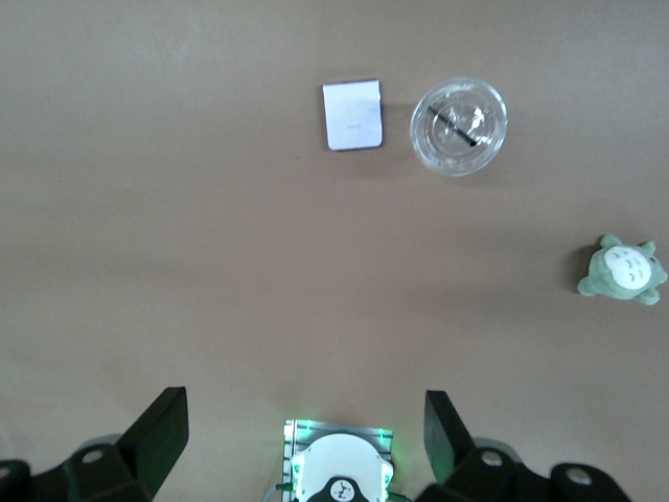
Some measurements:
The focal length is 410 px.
Measured from the camera, the surface at (x=640, y=459) sits behind the surface at (x=230, y=44) by 176 millimeters.
The surface at (x=513, y=33) and the surface at (x=39, y=224) sit about 750 millimeters from each other.
The surface at (x=205, y=105) lies at a distance from the surface at (x=514, y=369) of about 635 millimeters.
Of the surface at (x=514, y=369) and the surface at (x=506, y=76), the lower depth value goes to the surface at (x=506, y=76).
When the surface at (x=39, y=224) and the surface at (x=513, y=33) are compared by camera distance, the farther is the surface at (x=39, y=224).
The range from the camera to the surface at (x=205, y=105) is 564 millimeters.
The direct distance between the surface at (x=506, y=76) and the surface at (x=640, y=459) works out to 701 millimeters.
